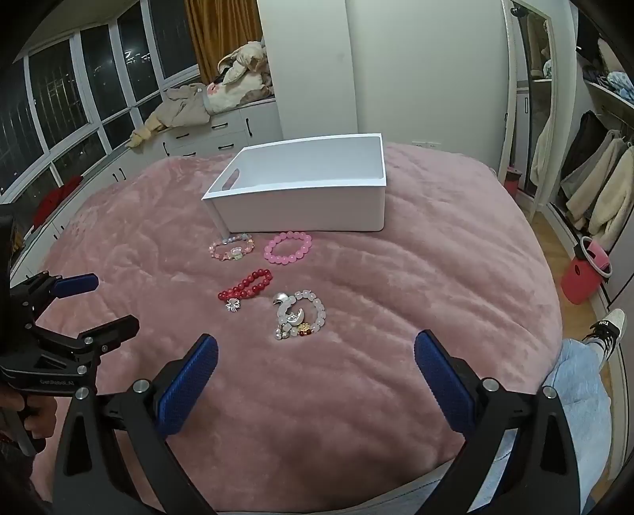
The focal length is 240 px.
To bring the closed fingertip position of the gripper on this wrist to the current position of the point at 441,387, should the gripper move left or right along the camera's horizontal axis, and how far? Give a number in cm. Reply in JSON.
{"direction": "right", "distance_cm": 4.8}

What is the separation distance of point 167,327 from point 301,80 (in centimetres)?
110.7

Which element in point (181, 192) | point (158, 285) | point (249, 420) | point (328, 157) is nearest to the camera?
point (249, 420)

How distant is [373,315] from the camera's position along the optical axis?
0.279 m

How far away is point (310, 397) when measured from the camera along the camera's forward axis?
0.221 metres

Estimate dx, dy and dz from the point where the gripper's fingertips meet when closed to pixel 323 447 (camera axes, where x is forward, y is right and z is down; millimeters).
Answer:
(55, 5, 139)

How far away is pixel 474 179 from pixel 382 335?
420mm

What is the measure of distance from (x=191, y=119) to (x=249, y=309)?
1.630 m

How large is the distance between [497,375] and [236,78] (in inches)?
66.13

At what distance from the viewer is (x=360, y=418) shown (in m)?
0.199

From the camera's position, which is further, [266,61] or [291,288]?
[266,61]

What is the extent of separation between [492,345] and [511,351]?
29mm

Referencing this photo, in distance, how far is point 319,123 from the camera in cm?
104.8

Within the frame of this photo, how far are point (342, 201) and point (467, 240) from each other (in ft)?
0.658

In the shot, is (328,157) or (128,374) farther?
(328,157)

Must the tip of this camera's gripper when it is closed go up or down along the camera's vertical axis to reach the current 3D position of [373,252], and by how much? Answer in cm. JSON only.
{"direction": "up", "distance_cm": 5.3}

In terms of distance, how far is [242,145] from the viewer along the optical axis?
150.0 cm

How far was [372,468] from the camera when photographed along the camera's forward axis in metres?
0.162

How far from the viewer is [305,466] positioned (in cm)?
17.1

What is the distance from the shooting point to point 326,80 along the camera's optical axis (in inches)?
34.36

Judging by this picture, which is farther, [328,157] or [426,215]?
[328,157]

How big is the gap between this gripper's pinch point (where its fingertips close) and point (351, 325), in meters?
0.155

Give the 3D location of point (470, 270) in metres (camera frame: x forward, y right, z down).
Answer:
(0.286, 0.210, 0.010)

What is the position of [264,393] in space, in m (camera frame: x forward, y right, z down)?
(0.230, -0.055, 0.140)

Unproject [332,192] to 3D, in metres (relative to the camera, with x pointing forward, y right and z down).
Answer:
(0.322, 0.021, -0.097)

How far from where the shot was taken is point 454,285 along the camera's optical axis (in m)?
0.280

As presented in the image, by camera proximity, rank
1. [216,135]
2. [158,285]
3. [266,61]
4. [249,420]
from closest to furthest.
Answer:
[249,420] → [158,285] → [266,61] → [216,135]
